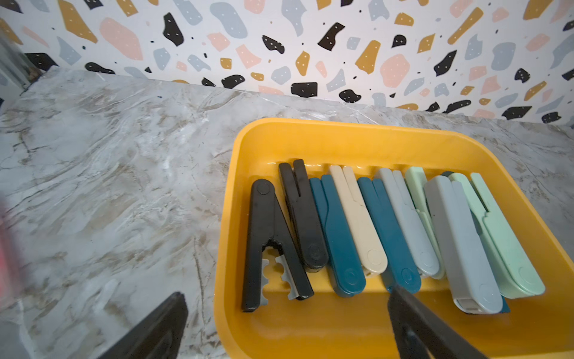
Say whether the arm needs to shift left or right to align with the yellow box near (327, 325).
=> right
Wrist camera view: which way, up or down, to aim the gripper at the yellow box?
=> down
